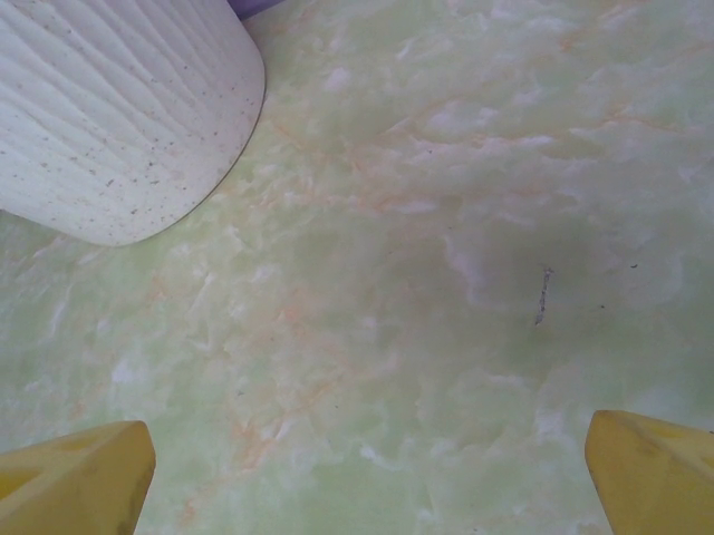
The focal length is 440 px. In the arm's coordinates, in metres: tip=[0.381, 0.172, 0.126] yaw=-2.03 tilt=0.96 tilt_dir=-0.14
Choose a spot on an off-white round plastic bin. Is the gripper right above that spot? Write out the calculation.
Off-white round plastic bin: pixel (132, 97)
Spot straight below the gripper: (474, 457)
Gap right in the image ≈ -0.143 m
Gap up in the image ≈ 0.183 m
Image right, in the arm's axes = (cos(yaw), sin(yaw)) = (cos(-2.03), sin(-2.03)) = (-0.443, -0.896)
Image up, in the arm's axes = (-sin(yaw), cos(yaw)) = (0.896, -0.443)
Move = gap right * image right + gap up * image up = -0.143 * (-0.443, -0.896) + 0.183 * (0.896, -0.443) = (0.227, 0.047) m
New position = tip + move = (0.381, 0.172) + (0.227, 0.047) = (0.608, 0.219) m
Length of the move = sqrt(0.227^2 + 0.047^2) = 0.232 m
Lined up (within 0.02 m)? 0.232 >= 0.02, so no
